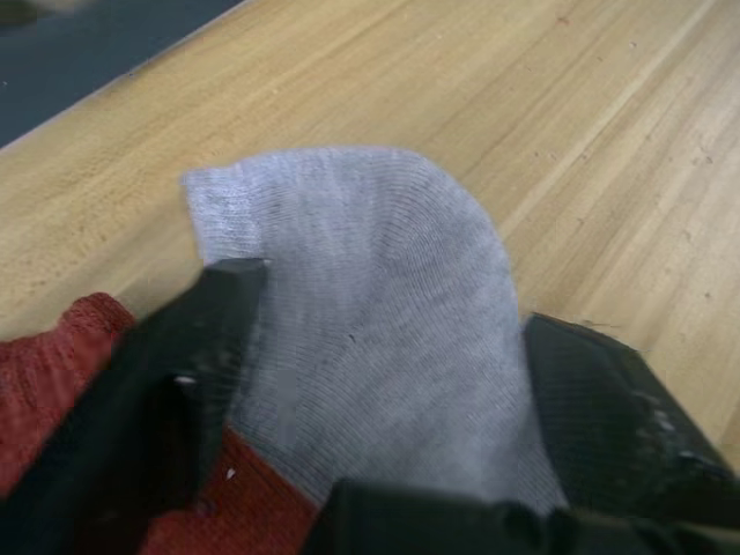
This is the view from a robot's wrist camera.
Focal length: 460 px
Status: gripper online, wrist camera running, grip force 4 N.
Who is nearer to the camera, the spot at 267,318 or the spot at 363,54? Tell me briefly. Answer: The spot at 267,318 is in front.
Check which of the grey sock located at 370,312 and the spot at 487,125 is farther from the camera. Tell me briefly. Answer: It would be the spot at 487,125.
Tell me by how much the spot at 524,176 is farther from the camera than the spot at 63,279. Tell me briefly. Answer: About 27 mm further away.
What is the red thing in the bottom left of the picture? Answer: It is a piece of red knitted fabric, partly hidden behind a black jaw.
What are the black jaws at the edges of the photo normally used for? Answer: Gripping and picking things up
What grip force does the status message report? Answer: The reported grip force is 4 N.
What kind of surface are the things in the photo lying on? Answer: They are on a light, yellowish-brown surface with a wood grain.
